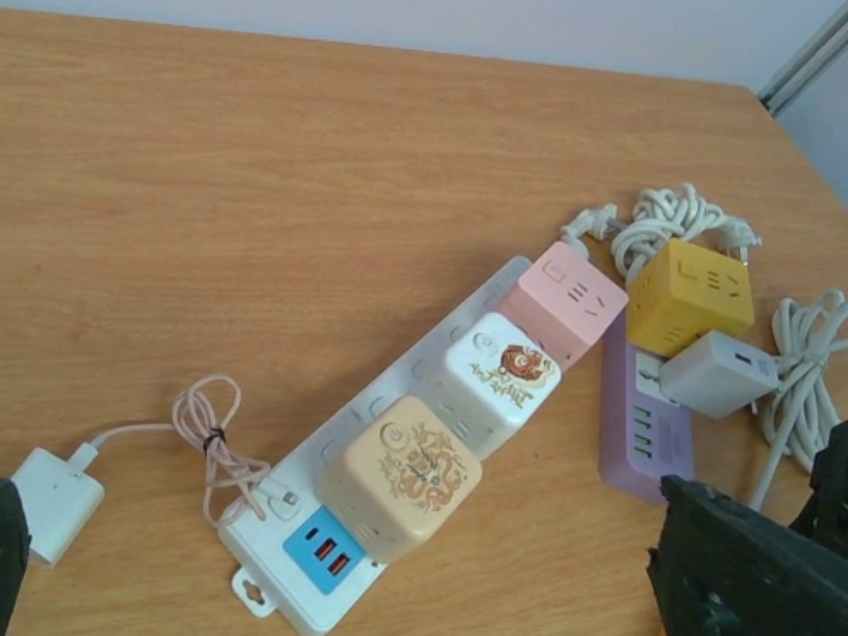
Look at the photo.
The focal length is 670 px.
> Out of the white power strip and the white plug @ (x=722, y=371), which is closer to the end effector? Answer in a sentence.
Among the white power strip and the white plug @ (x=722, y=371), the end effector's fingertips are closer to the white power strip.
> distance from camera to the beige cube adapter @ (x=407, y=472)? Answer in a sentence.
Along the camera's viewing axis, the beige cube adapter @ (x=407, y=472) is 0.316 m out.
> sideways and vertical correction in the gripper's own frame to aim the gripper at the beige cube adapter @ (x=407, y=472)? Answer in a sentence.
The in-plane displacement from the gripper axis to the beige cube adapter @ (x=407, y=472) amounts to 0.033 m to the right and 0.148 m down.
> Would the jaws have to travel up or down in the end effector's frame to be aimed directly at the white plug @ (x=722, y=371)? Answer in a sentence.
In the tool frame, pointing straight at the white plug @ (x=722, y=371) requires the gripper to move down.
